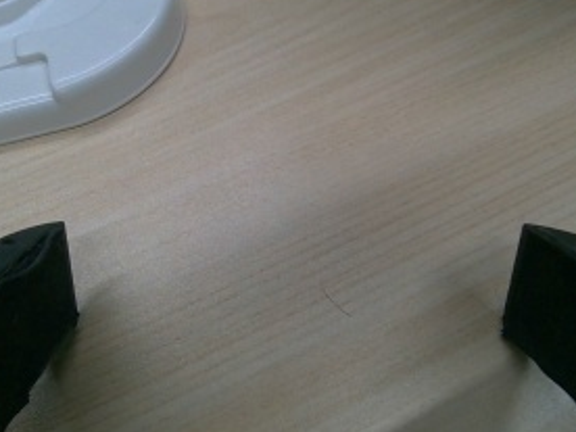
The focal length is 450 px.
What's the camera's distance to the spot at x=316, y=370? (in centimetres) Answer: 9.8
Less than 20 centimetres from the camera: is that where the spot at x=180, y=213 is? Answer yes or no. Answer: Yes
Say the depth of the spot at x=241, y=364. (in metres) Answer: 0.097
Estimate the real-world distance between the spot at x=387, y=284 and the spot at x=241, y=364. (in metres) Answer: 0.038
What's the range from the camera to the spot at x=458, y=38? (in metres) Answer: 0.145
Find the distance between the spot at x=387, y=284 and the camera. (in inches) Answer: 4.2
